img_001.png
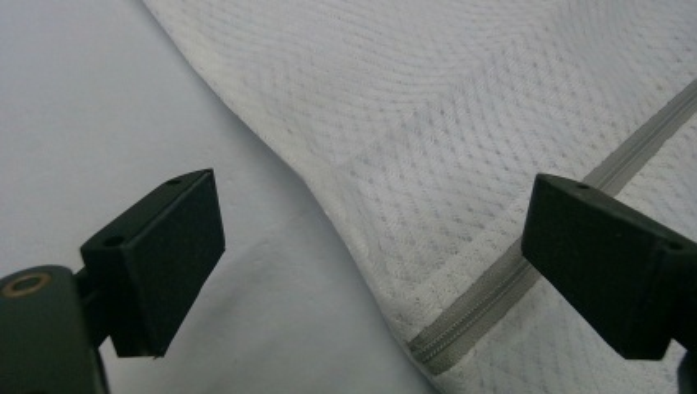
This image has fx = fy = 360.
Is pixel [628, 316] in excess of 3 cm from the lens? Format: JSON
{"estimate": true}
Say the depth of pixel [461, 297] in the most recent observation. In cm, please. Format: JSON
{"estimate_cm": 11.9}
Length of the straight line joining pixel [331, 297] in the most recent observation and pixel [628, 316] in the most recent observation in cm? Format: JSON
{"estimate_cm": 8.0}
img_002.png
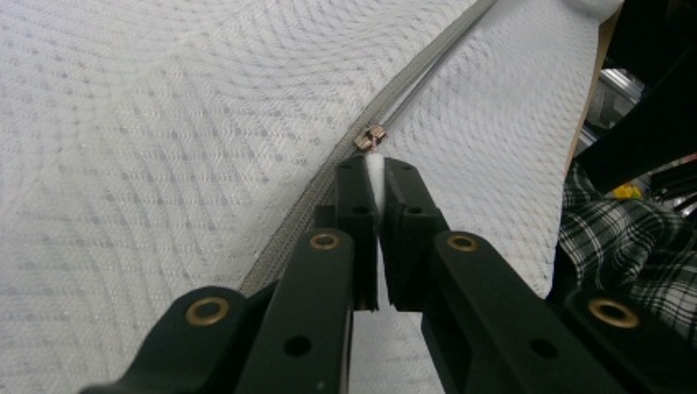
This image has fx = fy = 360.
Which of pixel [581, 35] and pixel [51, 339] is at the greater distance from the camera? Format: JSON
{"estimate": "pixel [581, 35]"}
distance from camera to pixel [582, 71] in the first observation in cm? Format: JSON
{"estimate_cm": 16.5}
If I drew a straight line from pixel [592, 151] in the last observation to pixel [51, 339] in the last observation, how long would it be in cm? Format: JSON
{"estimate_cm": 52.9}
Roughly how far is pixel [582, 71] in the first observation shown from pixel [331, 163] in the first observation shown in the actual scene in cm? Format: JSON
{"estimate_cm": 12.7}
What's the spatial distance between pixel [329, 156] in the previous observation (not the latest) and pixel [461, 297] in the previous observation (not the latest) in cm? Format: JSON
{"estimate_cm": 7.0}
